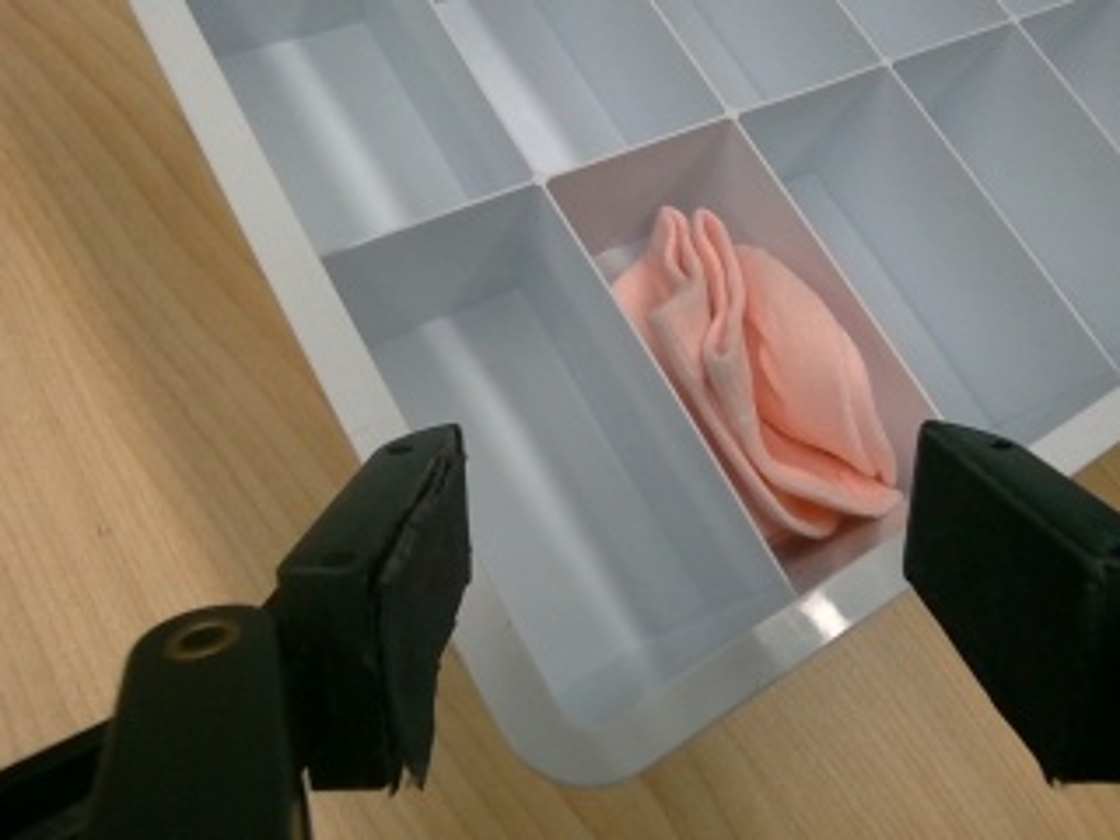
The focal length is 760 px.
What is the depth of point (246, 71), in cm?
23.5
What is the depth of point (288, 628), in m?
0.07
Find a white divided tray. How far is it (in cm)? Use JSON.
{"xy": [1051, 183], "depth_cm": 25.7}
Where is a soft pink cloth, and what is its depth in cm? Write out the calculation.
Location: (743, 334)
Edge pixels: (665, 211), (857, 517)
Apparent size = √((857 − 665)² + (517 − 211)²) = 361 px
Physical size ≈ 9.8 cm
Distance = focal length × physical size ÷ apparent size = 760 × 9.8 ÷ 361 = 20.6 cm
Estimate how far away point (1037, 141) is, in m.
0.26
